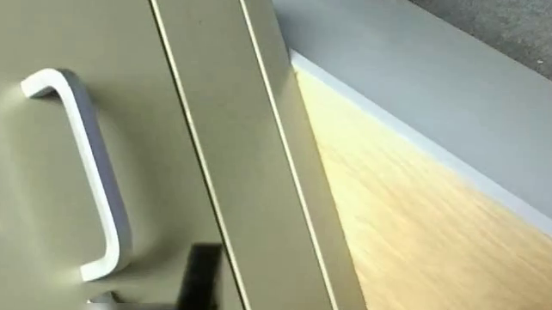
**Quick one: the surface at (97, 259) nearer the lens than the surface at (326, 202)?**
Yes

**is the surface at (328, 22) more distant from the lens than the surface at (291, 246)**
Yes

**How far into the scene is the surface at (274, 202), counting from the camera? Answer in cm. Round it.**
41

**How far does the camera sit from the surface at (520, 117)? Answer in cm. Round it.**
71

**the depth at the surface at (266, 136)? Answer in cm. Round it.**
42

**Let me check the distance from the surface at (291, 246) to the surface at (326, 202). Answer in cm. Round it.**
6

